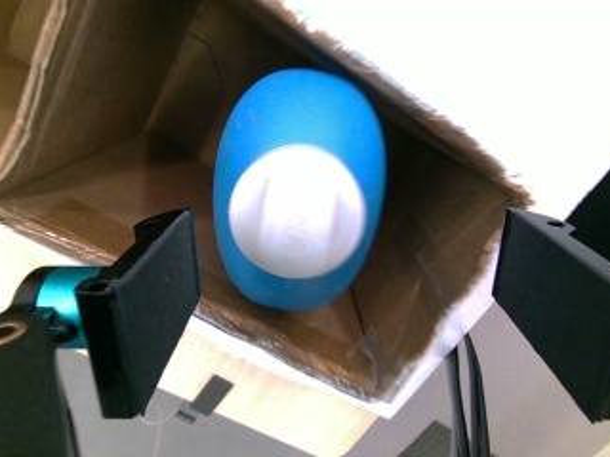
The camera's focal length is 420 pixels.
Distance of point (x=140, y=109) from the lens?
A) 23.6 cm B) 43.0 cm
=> A
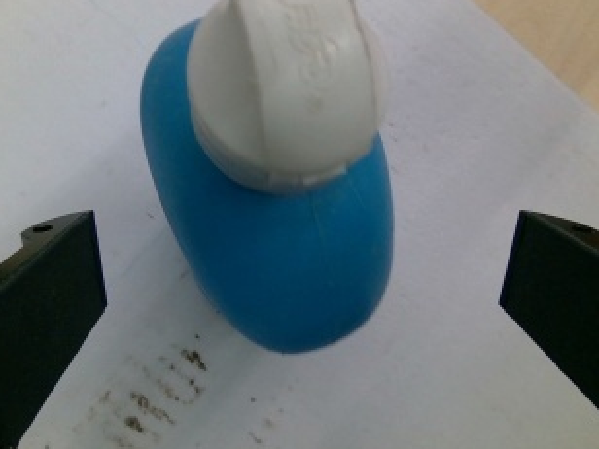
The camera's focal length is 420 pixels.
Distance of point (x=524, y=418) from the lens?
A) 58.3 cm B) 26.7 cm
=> B
